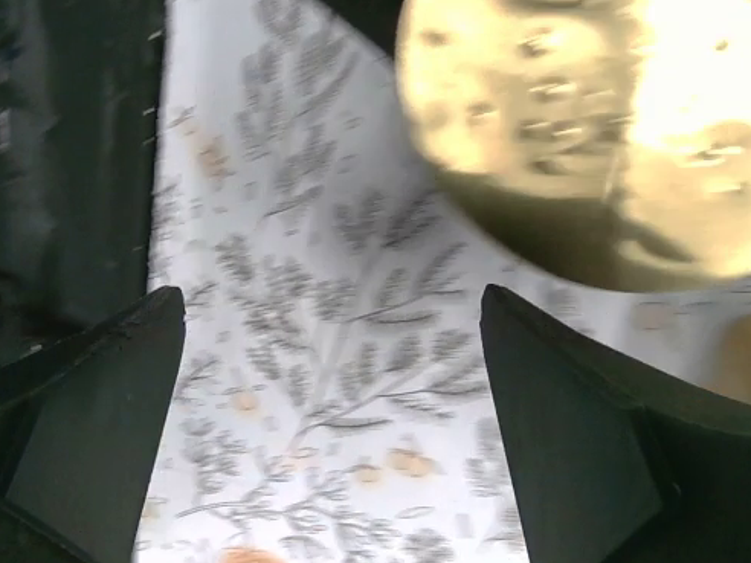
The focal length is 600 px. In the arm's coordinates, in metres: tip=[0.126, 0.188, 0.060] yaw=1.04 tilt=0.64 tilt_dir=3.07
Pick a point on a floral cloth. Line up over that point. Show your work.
Floral cloth: pixel (309, 463)
Where the gripper would land: (383, 237)
Error right in the picture ≈ -0.029 m
Error up in the picture ≈ -0.097 m
Picture right, in the arm's axes = (cos(yaw), sin(yaw)) = (cos(1.04), sin(1.04)) = (0.506, 0.862)
Picture up, in the arm's axes = (-sin(yaw), cos(yaw)) = (-0.862, 0.506)
Move = error right × picture right + error up × picture up = -0.029 × (0.506, 0.862) + (-0.097) × (-0.862, 0.506) = (0.069, -0.074) m
New position = tip + move = (0.126, 0.188) + (0.069, -0.074) = (0.195, 0.114) m
Distance to move = √(0.069² + (-0.074)²) = 0.101 m
Lined up already (within 0.02 m)? 0.101 ≥ 0.02, so no
